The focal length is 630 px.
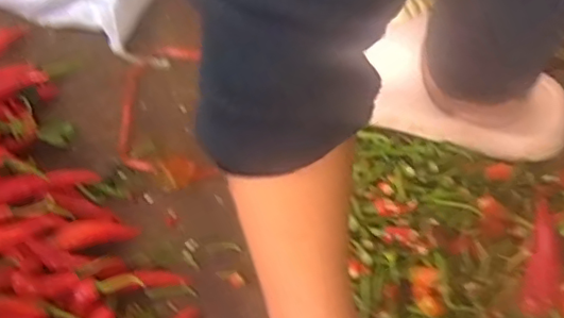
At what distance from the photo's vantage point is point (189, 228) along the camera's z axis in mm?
539

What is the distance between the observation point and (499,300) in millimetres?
504

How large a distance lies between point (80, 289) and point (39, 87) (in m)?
0.212

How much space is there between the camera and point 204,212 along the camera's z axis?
21.39 inches

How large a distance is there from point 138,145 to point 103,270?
13.0cm

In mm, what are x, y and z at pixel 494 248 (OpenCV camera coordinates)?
(174, 73, 520)

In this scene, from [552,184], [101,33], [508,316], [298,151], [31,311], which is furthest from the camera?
[101,33]

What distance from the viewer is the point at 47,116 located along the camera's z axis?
58.2cm

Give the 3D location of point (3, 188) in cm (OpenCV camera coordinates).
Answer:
(-22.8, 2.4, 50.3)

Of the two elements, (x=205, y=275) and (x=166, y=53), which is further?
(x=166, y=53)

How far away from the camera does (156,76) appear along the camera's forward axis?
0.625 metres

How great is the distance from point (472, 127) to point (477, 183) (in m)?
0.050

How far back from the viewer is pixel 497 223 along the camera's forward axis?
1.734 feet

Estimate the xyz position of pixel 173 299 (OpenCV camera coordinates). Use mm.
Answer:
(-88, 114, 503)

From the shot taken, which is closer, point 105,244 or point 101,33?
point 105,244

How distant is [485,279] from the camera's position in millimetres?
507

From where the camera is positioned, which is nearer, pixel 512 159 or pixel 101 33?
pixel 512 159

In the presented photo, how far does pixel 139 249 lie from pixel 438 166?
270mm

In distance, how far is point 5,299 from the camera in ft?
1.483

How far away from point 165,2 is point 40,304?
35.6 cm

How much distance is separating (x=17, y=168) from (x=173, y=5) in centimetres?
26.0

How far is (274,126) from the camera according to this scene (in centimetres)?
26.4

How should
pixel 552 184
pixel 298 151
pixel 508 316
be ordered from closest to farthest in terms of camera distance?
pixel 298 151, pixel 508 316, pixel 552 184
